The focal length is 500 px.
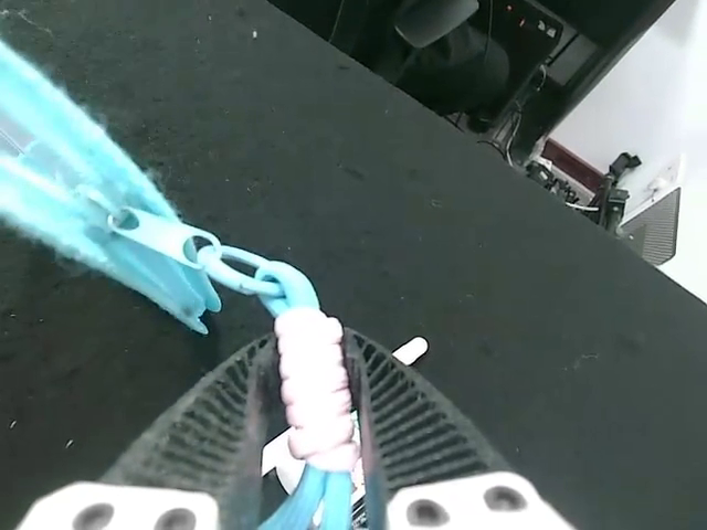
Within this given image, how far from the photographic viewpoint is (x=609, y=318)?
1.319 feet

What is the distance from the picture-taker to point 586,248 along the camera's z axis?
1.417 ft

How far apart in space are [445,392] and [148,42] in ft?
1.108

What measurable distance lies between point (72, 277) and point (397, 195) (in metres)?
0.231

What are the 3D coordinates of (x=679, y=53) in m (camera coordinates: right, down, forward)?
(0.840, -0.524, 1.259)

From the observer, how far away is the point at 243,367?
0.112m

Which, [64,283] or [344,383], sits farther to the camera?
[64,283]

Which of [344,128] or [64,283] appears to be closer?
[64,283]

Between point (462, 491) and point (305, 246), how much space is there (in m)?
0.274

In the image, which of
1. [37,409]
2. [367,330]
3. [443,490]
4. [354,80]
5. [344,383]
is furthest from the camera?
[354,80]

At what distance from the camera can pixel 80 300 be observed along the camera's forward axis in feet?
0.917

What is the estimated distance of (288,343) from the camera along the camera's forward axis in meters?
0.123

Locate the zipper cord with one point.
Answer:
[314, 412]

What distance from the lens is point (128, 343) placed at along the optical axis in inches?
10.91

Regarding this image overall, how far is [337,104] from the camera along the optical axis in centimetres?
41.9

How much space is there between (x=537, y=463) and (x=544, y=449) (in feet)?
0.036

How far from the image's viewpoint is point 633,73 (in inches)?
54.22

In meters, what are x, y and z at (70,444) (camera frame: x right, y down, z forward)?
(-0.136, 0.090, 0.247)
